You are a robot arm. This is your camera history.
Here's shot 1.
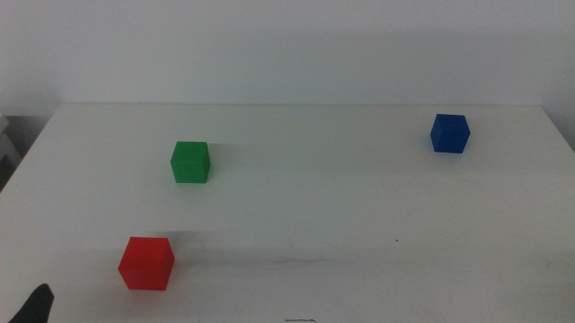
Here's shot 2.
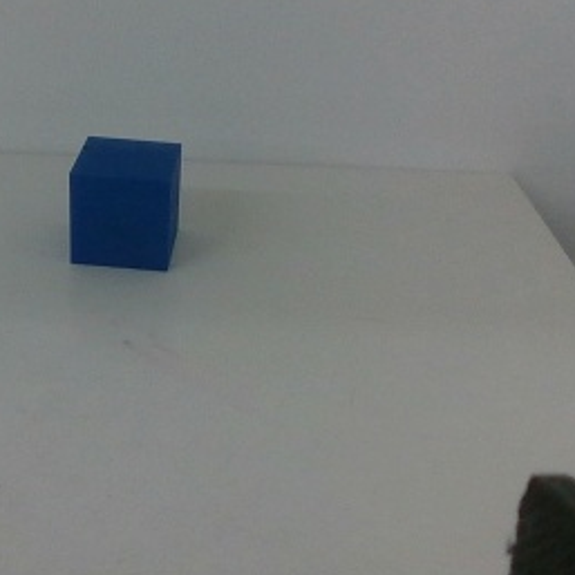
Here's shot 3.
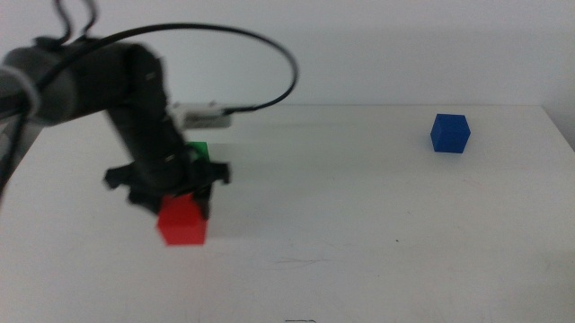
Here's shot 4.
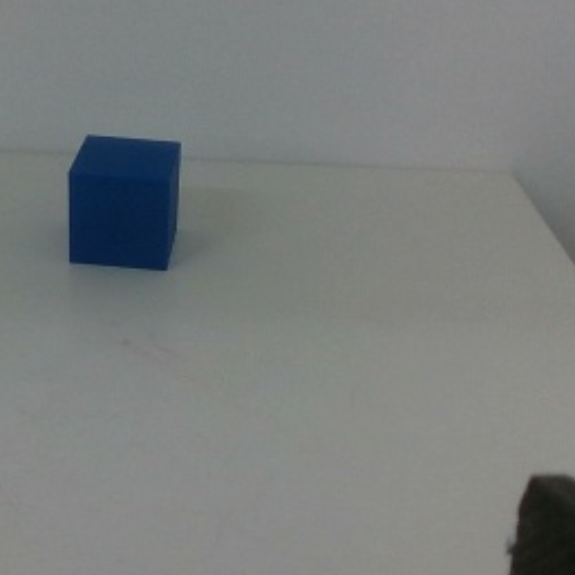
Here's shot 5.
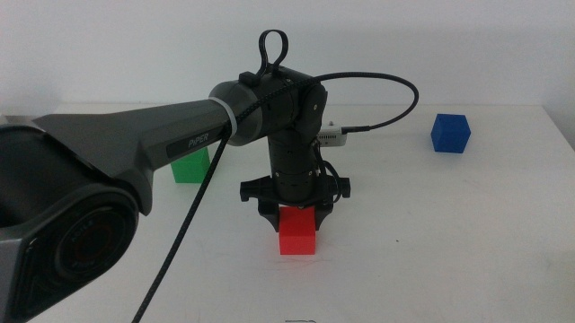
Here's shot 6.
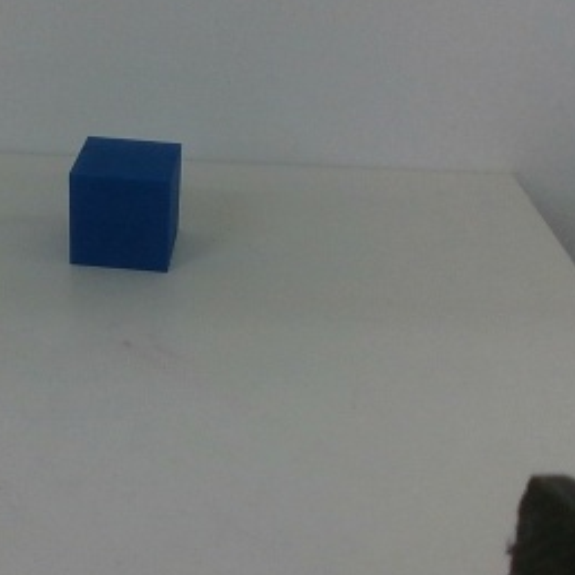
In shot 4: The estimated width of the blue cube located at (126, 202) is 5.3 centimetres.
